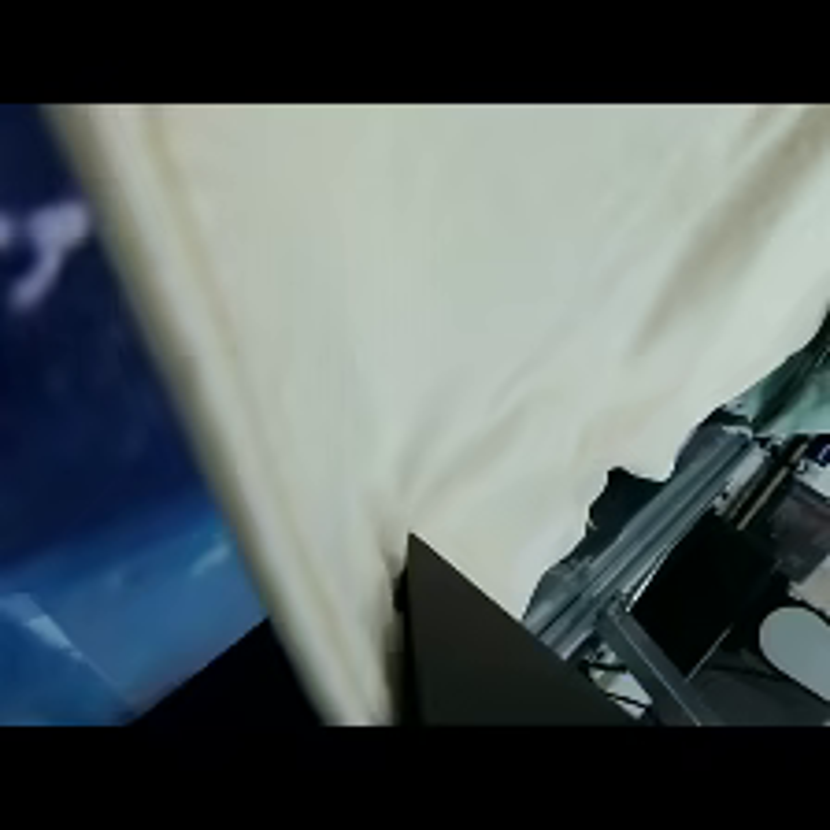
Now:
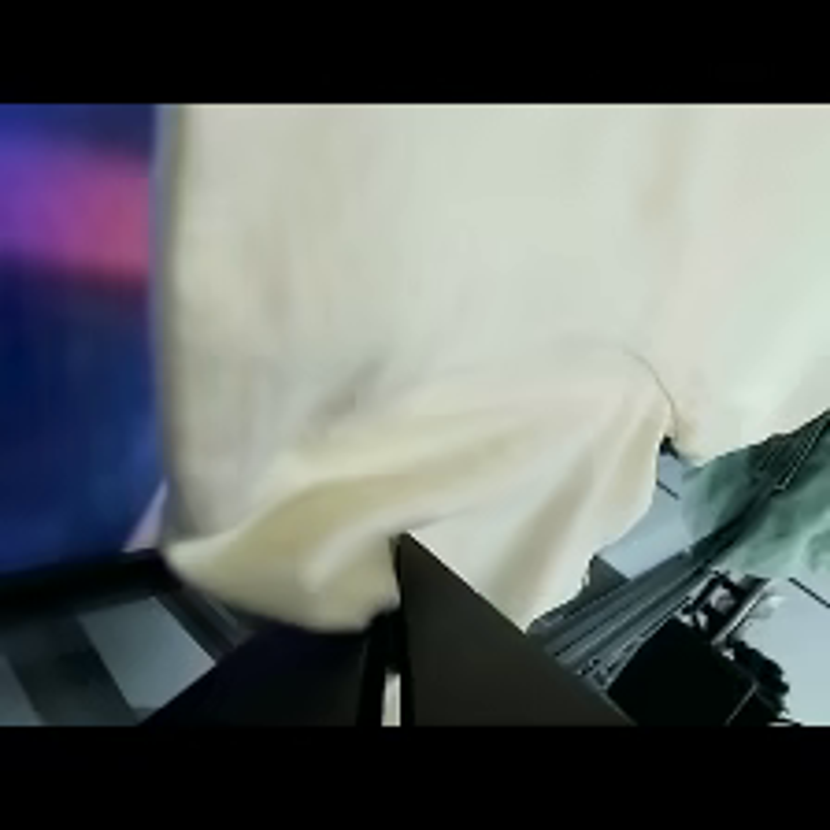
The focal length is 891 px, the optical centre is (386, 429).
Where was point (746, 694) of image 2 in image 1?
[768, 575]
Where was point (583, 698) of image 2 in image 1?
on the gripper
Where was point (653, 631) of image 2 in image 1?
[684, 533]
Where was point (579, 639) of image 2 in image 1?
[607, 570]
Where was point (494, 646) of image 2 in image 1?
on the gripper
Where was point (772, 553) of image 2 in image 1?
[817, 417]
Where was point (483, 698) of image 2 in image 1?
on the gripper
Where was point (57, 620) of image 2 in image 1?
on the gripper
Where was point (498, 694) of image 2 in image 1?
on the gripper
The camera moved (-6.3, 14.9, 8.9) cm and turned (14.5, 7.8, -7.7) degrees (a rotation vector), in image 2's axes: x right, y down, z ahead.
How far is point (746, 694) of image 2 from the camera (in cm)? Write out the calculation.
In image 1: (768, 575)
Lens distortion: small
Without the rotation = (768, 575) rotated by (-14.5, -7.8, 7.7) degrees = (618, 854)
Shift in y = 854 - 694 = 160 px
Pixels from centre = 854 - 429 = 425 px
Depth = (focal length * move down - pixels from centre * move ahead) / shift = (891 * 14.9 - 425 * 8.9) / 160 = (13275.9 - 3782.5) / 160 = 9493.4 / 160 = 59.3 cm
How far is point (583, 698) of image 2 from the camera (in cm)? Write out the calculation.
In image 1: it moves with the camera, so can't triangulate
Estimated depth: about 11.7 cm
